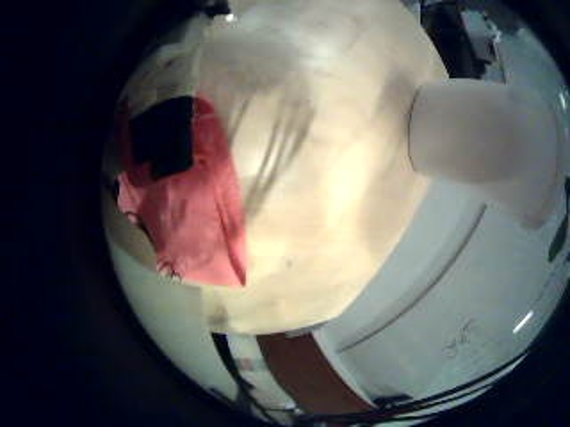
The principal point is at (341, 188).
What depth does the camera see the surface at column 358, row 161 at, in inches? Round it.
Maybe 6 inches.

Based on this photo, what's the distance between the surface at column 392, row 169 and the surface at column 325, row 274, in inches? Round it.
They're about 8 inches apart.

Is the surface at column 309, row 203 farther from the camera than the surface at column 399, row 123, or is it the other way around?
Probably the surface at column 399, row 123.

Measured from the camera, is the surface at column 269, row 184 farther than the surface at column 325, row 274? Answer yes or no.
No

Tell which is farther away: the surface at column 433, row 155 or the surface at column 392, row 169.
The surface at column 392, row 169 sits farther back.

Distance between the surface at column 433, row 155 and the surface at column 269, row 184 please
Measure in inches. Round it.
Somewhere around 7 inches.

